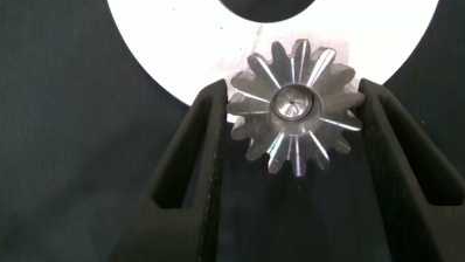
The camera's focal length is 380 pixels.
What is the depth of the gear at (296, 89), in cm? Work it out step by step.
True size ≈ 3.8 cm
Endpoints: (291, 162), (301, 40)
Apparent size = √((301 - 291)² + (162 - 40)²) = 122 px
Depth = focal length × true size / apparent size = 380 × 3.8 / 122 = 11.8 cm
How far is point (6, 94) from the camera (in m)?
0.18
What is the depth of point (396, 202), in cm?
8.9
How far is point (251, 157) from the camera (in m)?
0.12
